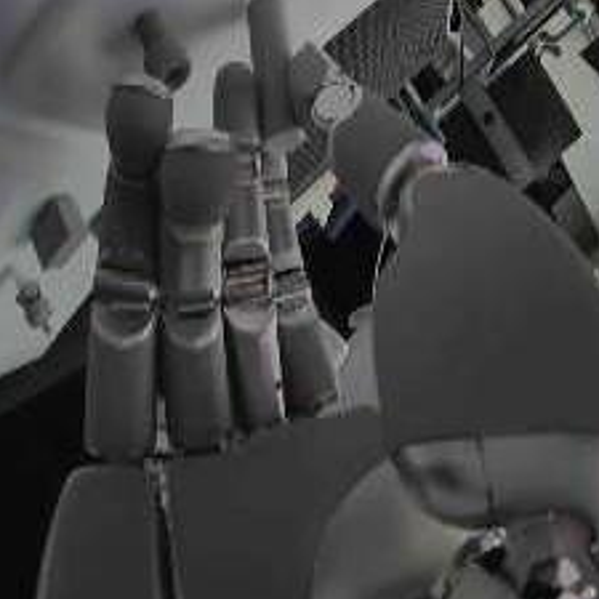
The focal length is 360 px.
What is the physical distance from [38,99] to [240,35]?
0.272 feet

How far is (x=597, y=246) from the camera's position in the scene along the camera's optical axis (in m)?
2.816

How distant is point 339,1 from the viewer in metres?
0.164

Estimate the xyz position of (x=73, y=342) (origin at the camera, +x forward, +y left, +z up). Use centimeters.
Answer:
(33.3, 23.0, -4.4)

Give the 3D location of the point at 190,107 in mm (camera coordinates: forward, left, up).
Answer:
(151, 52, 68)

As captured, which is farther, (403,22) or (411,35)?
(411,35)

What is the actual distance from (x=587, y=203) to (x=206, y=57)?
3.891 metres

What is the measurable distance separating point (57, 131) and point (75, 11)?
1.62 inches

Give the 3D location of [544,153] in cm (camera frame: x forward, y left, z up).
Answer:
(92.9, -78.8, 34.9)

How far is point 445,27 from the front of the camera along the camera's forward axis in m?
0.383

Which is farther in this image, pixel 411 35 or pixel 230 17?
pixel 411 35

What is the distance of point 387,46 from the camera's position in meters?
0.294

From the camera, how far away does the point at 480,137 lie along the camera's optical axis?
38.68 inches

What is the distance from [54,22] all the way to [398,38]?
12.32 inches

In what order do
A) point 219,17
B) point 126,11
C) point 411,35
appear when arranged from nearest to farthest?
point 126,11 < point 219,17 < point 411,35

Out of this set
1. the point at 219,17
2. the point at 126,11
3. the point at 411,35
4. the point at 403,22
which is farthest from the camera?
the point at 411,35

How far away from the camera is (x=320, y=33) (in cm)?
18.3

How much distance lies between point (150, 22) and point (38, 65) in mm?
34

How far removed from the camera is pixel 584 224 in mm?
2792

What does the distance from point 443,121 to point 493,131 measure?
0.168 metres

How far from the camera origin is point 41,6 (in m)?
0.064

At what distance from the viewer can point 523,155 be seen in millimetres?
942
